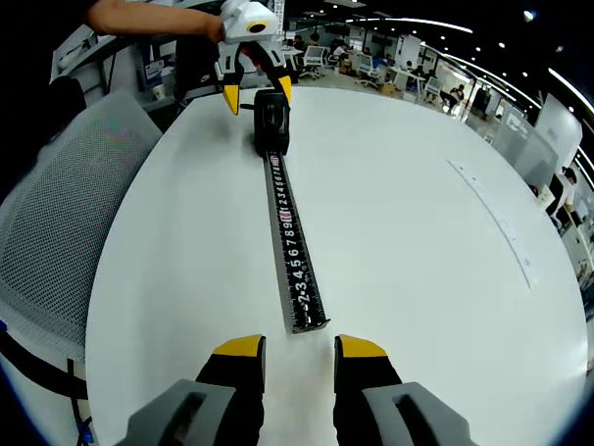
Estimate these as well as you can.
How far does the surface at (296, 111) lie from the point of view of this shot?
A. 641 millimetres
B. 246 millimetres
C. 397 millimetres
-> C
Estimate how far from the lens the surface at (271, 173) is.
A. 237 millimetres
B. 83 millimetres
C. 400 millimetres
D. 140 millimetres
-> A
between the surface at (152, 371) and the surface at (226, 69) which is further from camera
A. the surface at (226, 69)
B. the surface at (152, 371)
-> A
Tell me the distance between the surface at (271, 173) and the surface at (348, 144).
A. 98 millimetres
B. 151 millimetres
C. 41 millimetres
D. 63 millimetres
-> B
